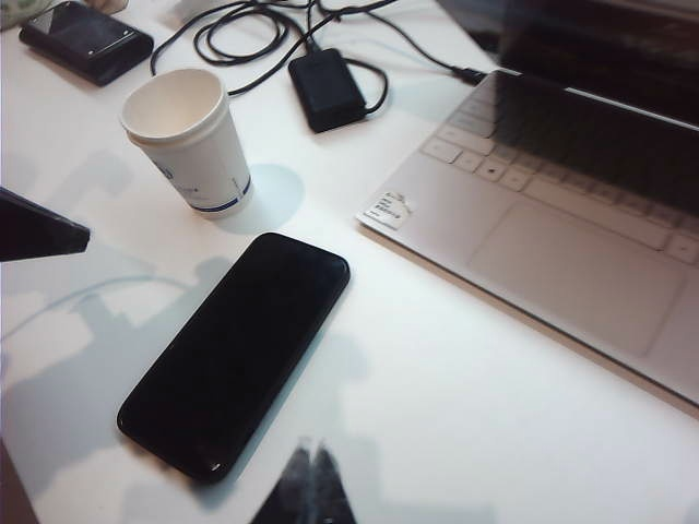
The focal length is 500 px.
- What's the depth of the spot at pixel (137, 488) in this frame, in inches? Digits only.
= 11.1
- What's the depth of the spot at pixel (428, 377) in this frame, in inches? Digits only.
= 11.6
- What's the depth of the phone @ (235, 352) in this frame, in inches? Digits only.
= 12.2
